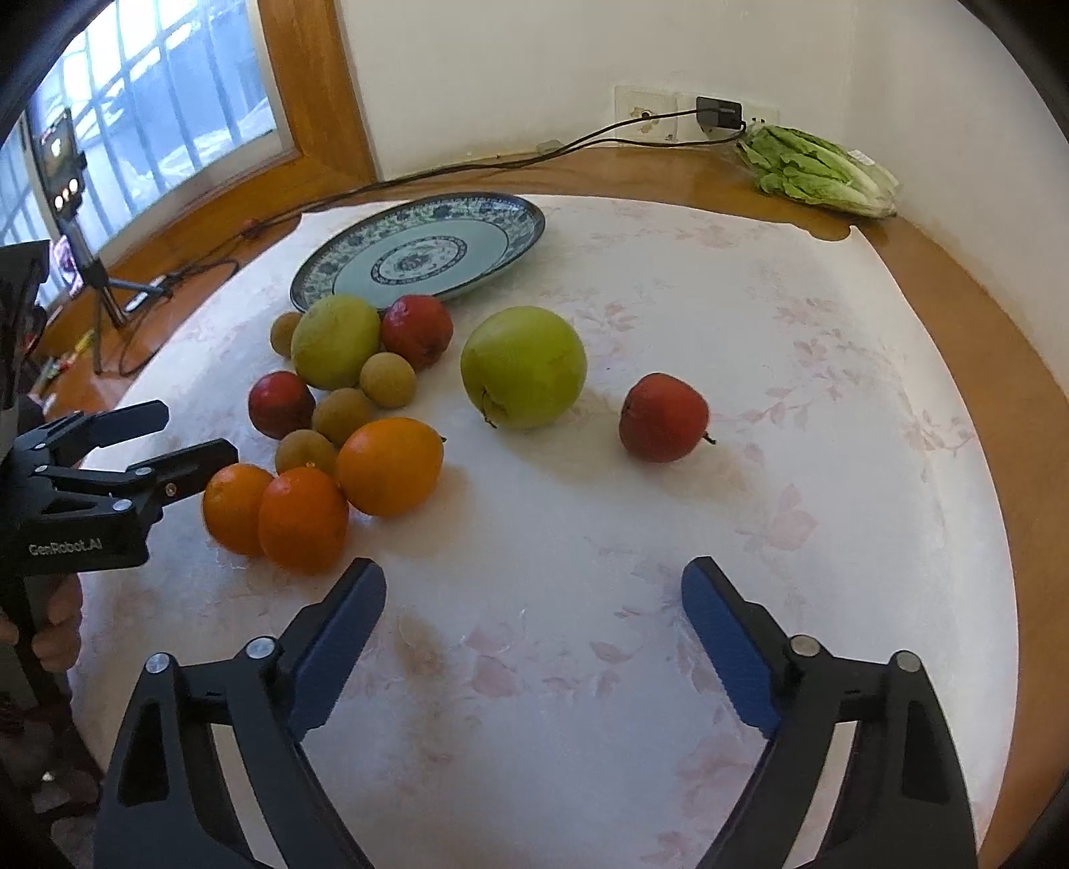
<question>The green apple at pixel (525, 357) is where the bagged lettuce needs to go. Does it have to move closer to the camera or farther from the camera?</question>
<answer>closer</answer>
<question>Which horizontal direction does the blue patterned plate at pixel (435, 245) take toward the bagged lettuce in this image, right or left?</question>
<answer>right</answer>
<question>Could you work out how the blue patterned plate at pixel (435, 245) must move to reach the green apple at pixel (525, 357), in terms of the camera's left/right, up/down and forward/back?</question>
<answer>right 3 inches, down 4 inches and back 5 inches</answer>
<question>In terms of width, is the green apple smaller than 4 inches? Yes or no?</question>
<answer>yes</answer>
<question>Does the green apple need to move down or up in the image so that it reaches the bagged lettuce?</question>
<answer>up</answer>
